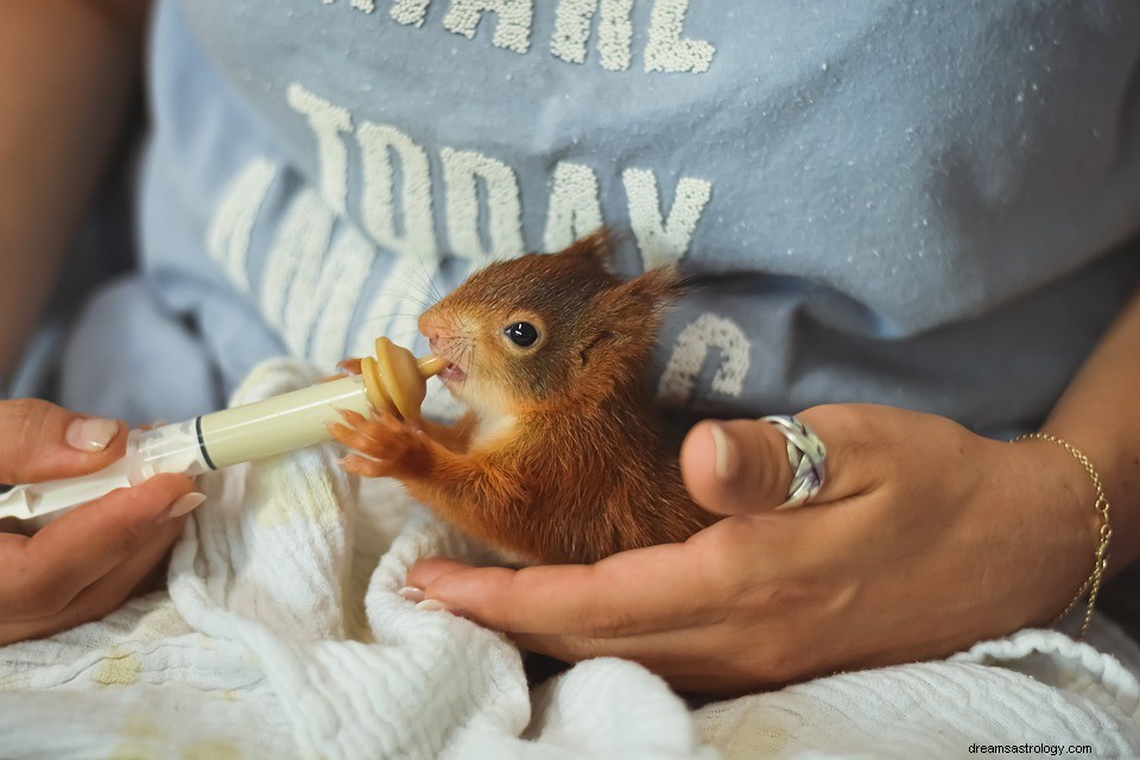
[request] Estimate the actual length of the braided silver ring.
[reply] 0.021 metres.
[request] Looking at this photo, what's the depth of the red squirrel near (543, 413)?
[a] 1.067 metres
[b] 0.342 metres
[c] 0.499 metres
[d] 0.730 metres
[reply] b
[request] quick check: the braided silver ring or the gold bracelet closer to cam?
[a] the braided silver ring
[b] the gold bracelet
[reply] a
